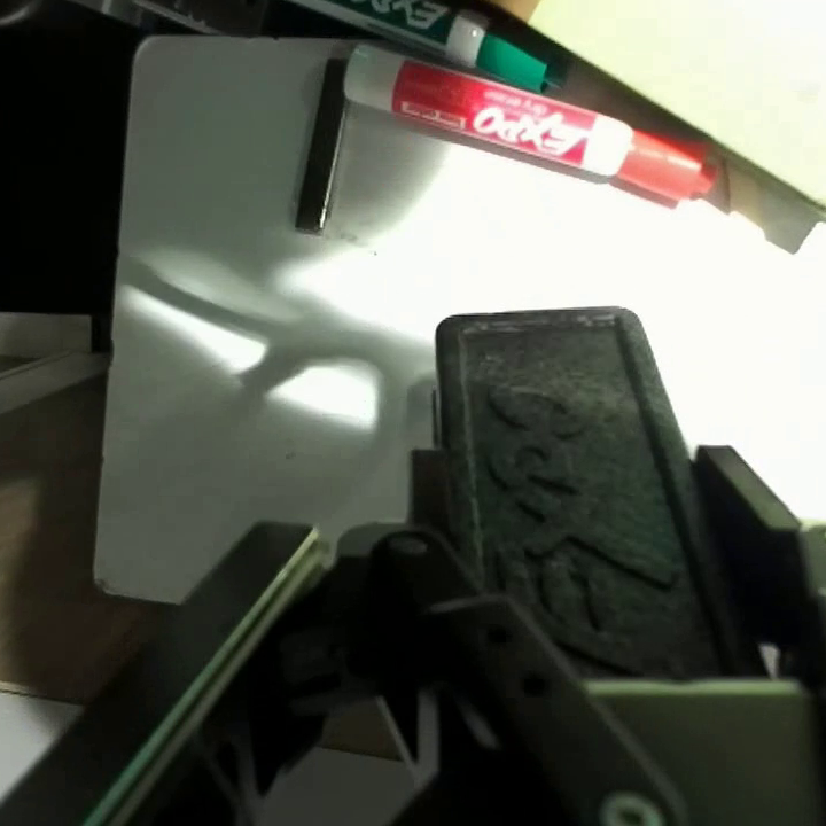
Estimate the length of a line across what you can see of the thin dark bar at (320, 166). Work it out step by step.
Actual span: about 6.2 cm
Edge pixels: (308, 232), (342, 59)
Span in the image = sqrt((342 - 308)^2 + (232 - 59)^2) = 176 px
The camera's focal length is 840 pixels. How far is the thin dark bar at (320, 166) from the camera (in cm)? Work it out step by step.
Distance from the camera = focal length * actual span / span in the image = 840 * 6.2 / 176 = 29.6 cm
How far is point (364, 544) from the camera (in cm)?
13.2
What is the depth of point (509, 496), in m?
0.15
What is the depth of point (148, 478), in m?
0.30
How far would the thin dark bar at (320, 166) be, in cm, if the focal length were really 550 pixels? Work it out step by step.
Distance from the camera = focal length * actual span / span in the image = 550 * 6.2 / 176 = 19.4 cm
